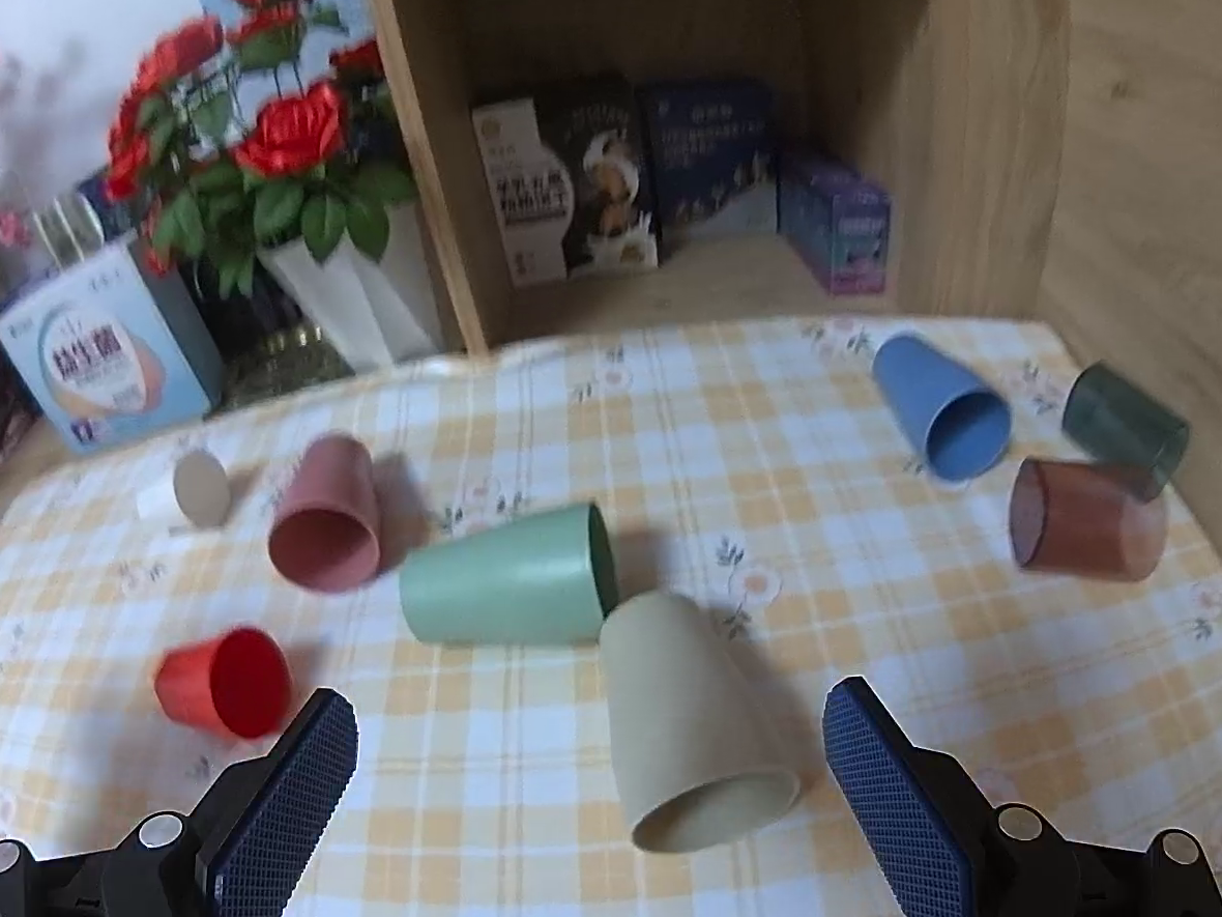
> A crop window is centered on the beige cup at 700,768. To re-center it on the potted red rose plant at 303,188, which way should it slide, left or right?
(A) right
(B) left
B
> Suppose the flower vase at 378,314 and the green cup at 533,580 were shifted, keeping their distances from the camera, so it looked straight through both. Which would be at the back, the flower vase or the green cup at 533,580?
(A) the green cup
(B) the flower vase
B
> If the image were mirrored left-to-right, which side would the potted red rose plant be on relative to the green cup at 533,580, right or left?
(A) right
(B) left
A
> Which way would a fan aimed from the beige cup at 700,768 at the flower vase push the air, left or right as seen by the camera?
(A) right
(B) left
B
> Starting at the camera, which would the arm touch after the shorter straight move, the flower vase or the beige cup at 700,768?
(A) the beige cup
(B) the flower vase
A
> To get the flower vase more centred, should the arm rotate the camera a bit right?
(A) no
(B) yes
A
